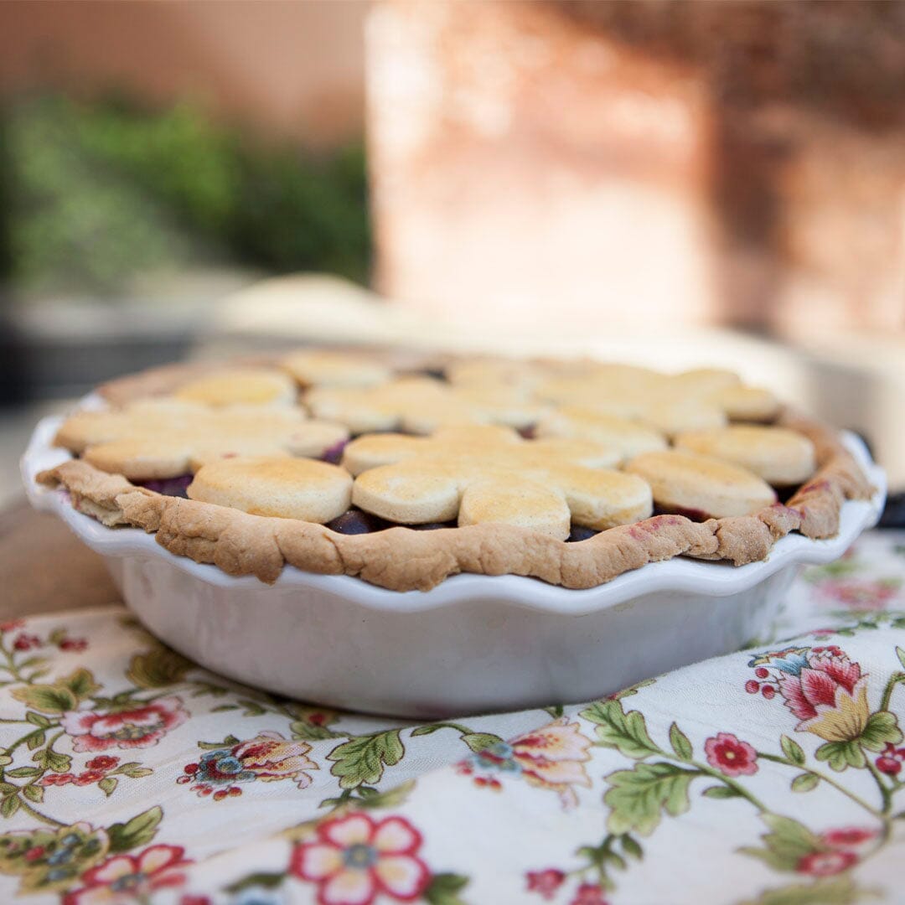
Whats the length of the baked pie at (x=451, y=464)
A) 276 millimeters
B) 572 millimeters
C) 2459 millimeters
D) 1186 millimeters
A) 276 millimeters
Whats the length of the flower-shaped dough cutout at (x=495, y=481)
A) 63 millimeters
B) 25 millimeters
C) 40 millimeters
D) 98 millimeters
D) 98 millimeters
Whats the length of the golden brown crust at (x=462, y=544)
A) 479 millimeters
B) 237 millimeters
B) 237 millimeters
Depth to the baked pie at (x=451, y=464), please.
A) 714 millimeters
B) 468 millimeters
B) 468 millimeters
